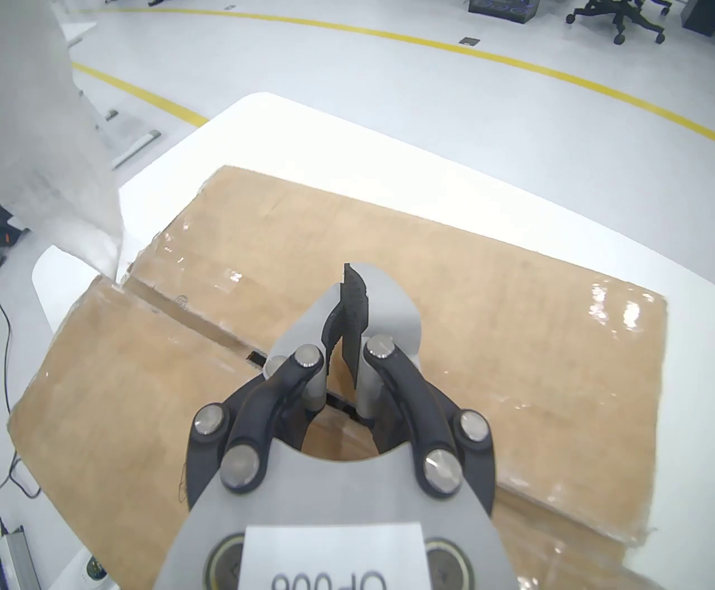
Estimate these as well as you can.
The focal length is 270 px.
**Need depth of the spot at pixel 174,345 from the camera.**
approx. 0.15 m

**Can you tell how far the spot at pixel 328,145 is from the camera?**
approx. 0.47 m

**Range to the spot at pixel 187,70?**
approx. 2.04 m

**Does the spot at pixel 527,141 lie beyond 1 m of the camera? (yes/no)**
yes

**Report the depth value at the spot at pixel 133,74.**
approx. 2.19 m

